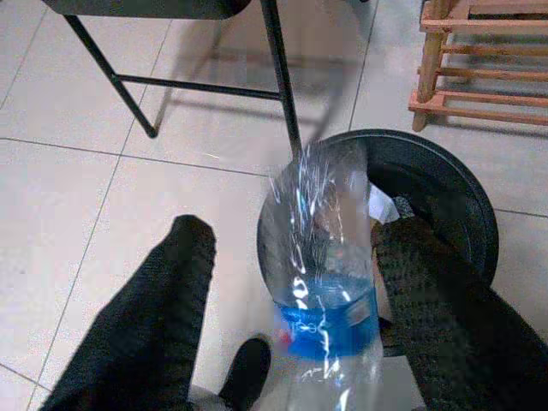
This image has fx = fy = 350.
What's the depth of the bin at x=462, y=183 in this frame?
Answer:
~37.3 cm
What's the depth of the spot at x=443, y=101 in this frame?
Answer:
~55.9 cm
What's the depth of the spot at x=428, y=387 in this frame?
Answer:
~7.2 cm
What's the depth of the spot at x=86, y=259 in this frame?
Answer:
~81.3 cm
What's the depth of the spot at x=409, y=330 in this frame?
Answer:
~8.0 cm
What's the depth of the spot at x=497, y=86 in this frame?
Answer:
~62.1 cm
